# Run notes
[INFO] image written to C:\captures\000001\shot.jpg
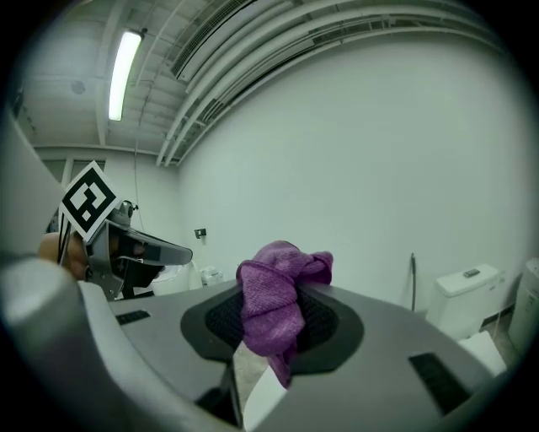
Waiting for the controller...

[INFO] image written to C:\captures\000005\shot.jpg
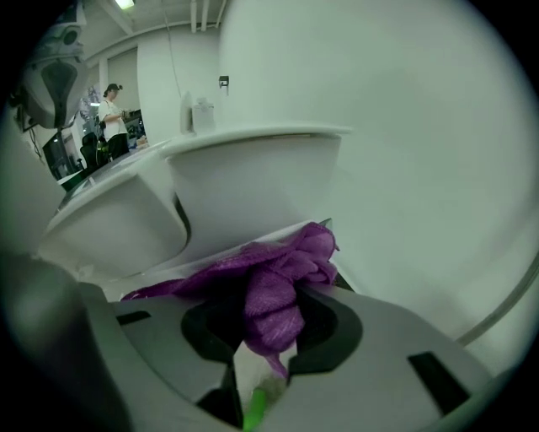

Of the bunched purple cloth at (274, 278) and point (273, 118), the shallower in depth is the bunched purple cloth at (274, 278).
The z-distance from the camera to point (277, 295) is 0.08 m.
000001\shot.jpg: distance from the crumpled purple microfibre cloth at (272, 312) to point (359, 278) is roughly 0.91 m
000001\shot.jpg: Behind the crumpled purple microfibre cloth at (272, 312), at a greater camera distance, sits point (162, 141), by 1.72 m.
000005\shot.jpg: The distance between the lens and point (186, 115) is 0.72 m.
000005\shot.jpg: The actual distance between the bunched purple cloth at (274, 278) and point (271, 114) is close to 0.76 m.
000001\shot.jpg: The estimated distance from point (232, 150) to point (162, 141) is 1.83 m.
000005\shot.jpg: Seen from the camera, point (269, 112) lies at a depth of 0.57 m.
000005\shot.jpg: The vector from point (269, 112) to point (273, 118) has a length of 0.05 m.
